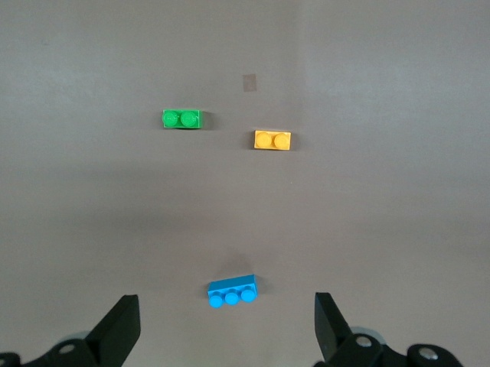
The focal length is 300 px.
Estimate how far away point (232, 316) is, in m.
0.636
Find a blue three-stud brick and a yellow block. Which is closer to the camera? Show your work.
Blue three-stud brick: at (234, 290), depth ≈ 58.5 cm
Yellow block: at (272, 139), depth ≈ 52.4 cm
Depths: 52.4 < 58.5
Closer to the camera: yellow block
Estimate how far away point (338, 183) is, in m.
0.575
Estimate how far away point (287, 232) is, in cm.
59.6
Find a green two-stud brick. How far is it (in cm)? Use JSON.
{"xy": [181, 118], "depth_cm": 50.3}
